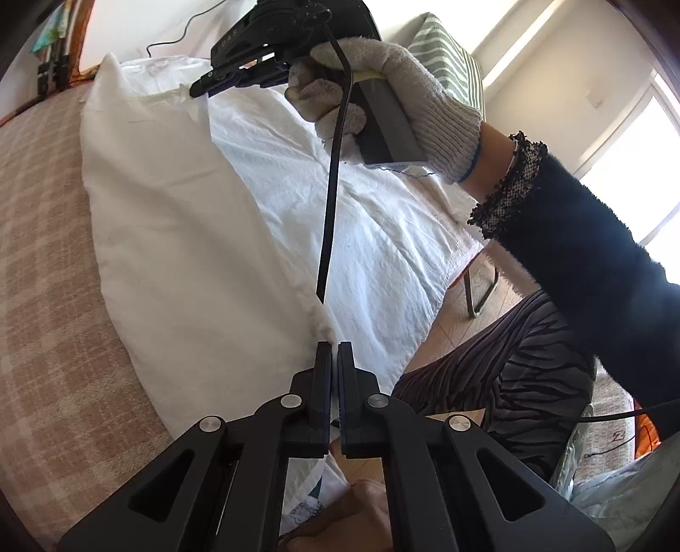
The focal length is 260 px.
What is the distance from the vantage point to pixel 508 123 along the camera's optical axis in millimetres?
897

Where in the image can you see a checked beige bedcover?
(46, 263)

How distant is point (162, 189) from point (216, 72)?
119 millimetres

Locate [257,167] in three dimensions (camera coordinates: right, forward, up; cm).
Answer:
(-6.6, 21.1, 9.9)

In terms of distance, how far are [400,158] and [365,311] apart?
11.1 centimetres

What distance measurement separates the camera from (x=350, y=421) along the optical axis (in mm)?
71

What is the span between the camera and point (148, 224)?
0.441 feet

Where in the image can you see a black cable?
(332, 212)

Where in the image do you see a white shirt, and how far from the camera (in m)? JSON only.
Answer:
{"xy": [182, 237], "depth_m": 0.139}

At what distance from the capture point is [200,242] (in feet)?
0.463

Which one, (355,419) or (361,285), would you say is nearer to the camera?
(355,419)

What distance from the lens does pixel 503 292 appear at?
4.029 feet

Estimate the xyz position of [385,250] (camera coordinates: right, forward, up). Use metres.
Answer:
(0.049, 0.232, 0.025)

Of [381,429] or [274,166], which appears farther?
[274,166]

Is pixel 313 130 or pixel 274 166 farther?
pixel 313 130

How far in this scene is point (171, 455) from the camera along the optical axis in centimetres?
4.7

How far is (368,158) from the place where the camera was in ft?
0.486

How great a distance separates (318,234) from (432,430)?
0.156m

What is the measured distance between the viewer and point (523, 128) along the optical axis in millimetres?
859
